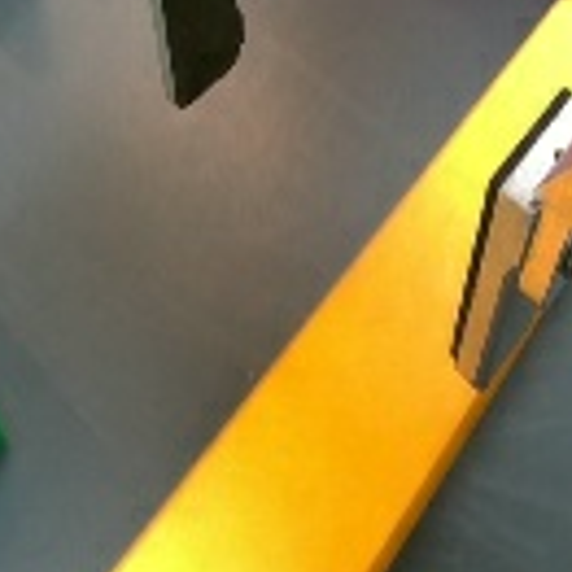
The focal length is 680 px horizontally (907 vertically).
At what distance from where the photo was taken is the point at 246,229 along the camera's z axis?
215 mm

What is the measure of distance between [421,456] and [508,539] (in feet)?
0.154

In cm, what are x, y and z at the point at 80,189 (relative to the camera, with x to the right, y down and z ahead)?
(-6.6, -2.3, 22.1)

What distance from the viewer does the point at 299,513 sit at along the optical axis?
0.137m

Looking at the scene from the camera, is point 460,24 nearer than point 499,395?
No

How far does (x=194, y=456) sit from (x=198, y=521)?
1.82 inches

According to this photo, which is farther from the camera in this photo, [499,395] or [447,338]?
[499,395]

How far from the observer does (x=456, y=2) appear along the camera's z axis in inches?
10.45

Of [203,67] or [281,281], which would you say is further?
[281,281]

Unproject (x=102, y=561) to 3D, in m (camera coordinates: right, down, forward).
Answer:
(-0.046, 0.052, 0.168)

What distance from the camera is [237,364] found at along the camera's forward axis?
0.194 meters

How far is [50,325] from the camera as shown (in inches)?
7.81

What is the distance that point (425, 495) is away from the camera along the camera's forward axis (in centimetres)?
15.0

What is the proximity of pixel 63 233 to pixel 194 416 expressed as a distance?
0.065 m

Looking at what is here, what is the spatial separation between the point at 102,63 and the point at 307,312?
10.7cm

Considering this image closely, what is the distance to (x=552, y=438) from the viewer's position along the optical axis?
186 millimetres

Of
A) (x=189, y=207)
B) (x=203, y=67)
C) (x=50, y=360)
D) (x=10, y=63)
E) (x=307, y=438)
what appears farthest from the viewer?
(x=10, y=63)

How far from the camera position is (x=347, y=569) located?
0.132m

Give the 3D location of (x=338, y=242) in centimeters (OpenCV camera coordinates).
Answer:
(1.6, -1.0, 21.4)

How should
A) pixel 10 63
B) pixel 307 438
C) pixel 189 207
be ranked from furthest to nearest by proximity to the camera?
pixel 10 63, pixel 189 207, pixel 307 438

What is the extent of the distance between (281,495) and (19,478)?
0.262 ft

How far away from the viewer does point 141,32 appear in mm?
254
